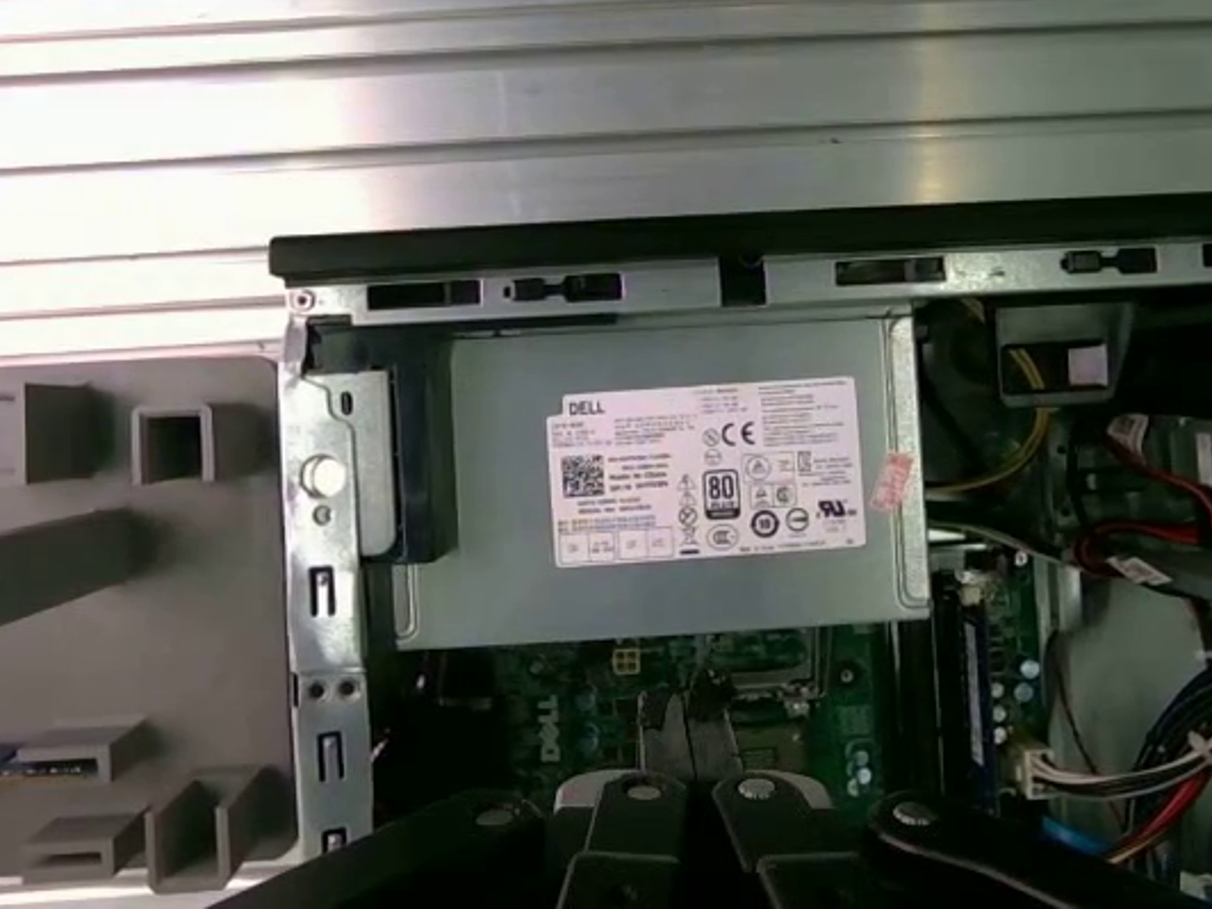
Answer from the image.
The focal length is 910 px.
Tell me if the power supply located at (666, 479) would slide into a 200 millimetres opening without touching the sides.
Yes.

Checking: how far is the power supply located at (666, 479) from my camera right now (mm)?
224 millimetres.

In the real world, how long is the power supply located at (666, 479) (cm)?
11.3 centimetres.

